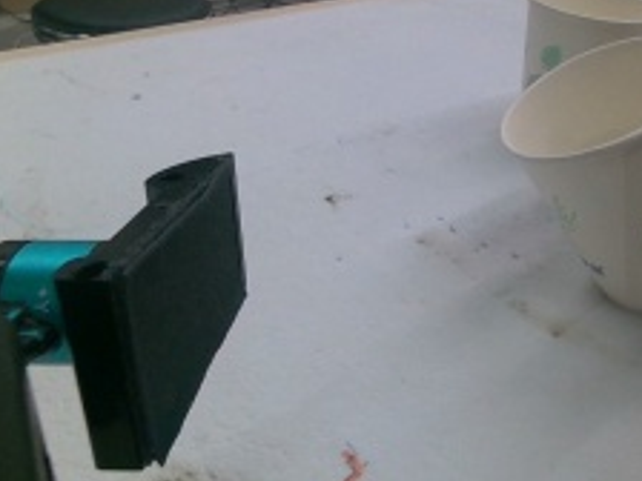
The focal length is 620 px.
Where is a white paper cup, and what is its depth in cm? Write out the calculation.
Pixel: (603, 95)
Edge pixels: (610, 47), (610, 296)
Span in pixels = 296 - 47 = 249 px
Actual span ≈ 10.0 cm
Depth = focal length * actual span / span in pixels = 620 * 10.0 / 249 = 24.9 cm
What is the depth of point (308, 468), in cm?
17.5
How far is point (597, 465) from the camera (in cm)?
18.5
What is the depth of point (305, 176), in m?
0.307
